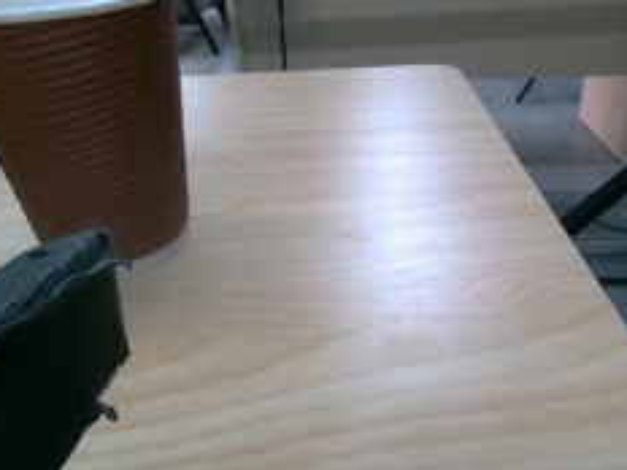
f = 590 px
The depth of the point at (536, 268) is 23.4 centimetres.
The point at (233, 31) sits 151.1 centimetres from the camera.
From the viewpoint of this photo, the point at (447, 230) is 26.6 centimetres away.
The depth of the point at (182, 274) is 25.2 centimetres.
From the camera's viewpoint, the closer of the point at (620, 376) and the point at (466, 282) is the point at (620, 376).
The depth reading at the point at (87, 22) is 19.2 centimetres.
